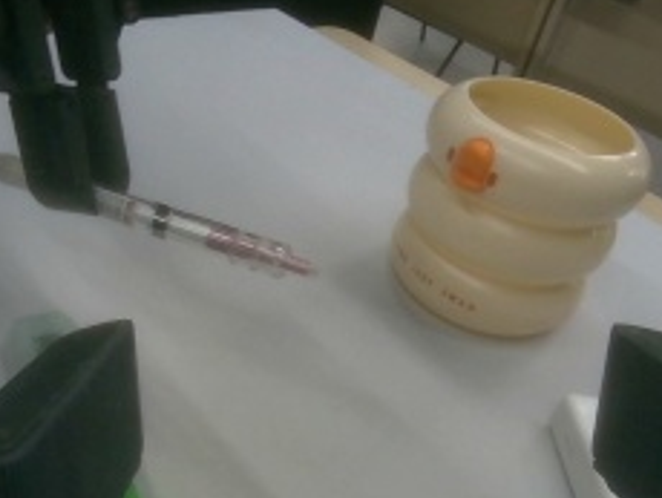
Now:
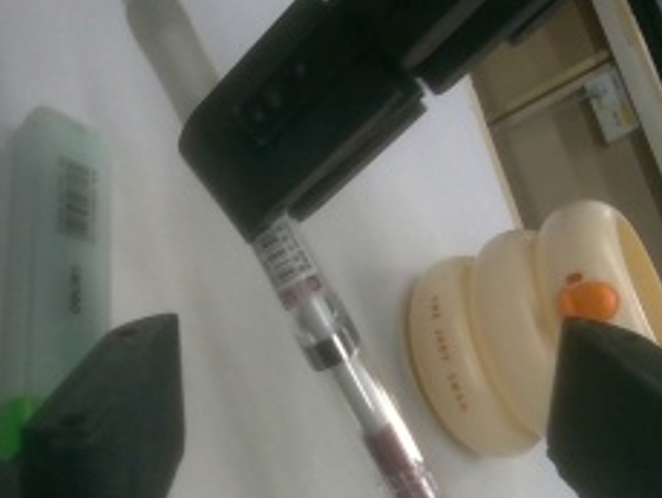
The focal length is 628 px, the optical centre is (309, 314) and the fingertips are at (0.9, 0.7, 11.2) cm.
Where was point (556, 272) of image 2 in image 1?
[443, 161]
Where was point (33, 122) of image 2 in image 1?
[13, 331]
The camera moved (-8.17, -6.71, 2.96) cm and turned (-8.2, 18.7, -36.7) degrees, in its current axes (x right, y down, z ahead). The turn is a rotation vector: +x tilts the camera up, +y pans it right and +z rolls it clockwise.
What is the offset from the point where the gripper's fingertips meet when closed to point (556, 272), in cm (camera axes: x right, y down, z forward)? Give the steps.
Same point in image 1: (443, 161)
Lens distortion: small
With the camera's turn undone = (443, 161) rotated by (8.2, -18.7, 36.7) degrees = (343, 124)
Parallax in x = 343 - 556 = -213 px
Pixels from centre = 343 - 309 = 34 px
Depth = (focal length * move right - pixels from centre * move ahead) / parallax = (628 * (-8.17) - 34 * 2.96) / (-213) = (-5130.76 - 100.64) / (-213) = -5231.4 / (-213) = 24.6 cm
Right of the camera = (x - centre x) * depth / focal length = (556 - 309) * 24.6 / 628 = 9.7 cm
Down from the camera = (y - centre y) * depth / focal length = (272 - 314) * 24.6 / 628 = -1.6 cm
From the fingertips = (right, down, depth) - fingertips = (9.7, -1.6, 24.6) - (0.9, 0.7, 11.2) = (8.8, -2.3, 13.4) cm
Between the fingers? no
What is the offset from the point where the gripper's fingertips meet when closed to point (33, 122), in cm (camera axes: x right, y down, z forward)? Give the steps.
Same point in image 1: (13, 331)
Lens distortion: small
With the camera's turn undone = (13, 331) rotated by (8.2, -18.7, 36.7) degrees = (-195, -68)
Parallax in x = -195 - 33 = -228 px
Pixels from centre = -195 - 309 = -504 px
Depth = (focal length * move right - pixels from centre * move ahead) / parallax = (628 * (-8.17) - (-504) * 2.96) / (-228) = (-5130.76 - (-1491.84)) / (-228) = -3638.92 / (-228) = 16.0 cm
Right of the camera = (x - centre x) * depth / focal length = (33 - 309) * 16.0 / 628 = -7.0 cm
Down from the camera = (y - centre y) * depth / focal length = (122 - 314) * 16.0 / 628 = -4.9 cm
From the fingertips = (right, down, depth) - fingertips = (-7.0, -4.9, 16.0) - (0.9, 0.7, 11.2) = (-7.9, -5.6, 4.8) cm
Between the fingers? no
